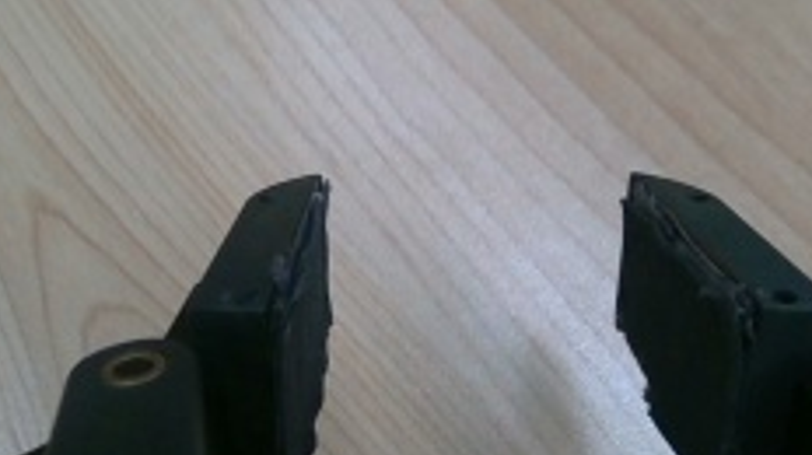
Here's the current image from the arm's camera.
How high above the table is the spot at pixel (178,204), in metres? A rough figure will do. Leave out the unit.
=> 0.00
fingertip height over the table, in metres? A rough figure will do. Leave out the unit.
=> 0.04
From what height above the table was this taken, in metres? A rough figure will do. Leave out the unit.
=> 0.15
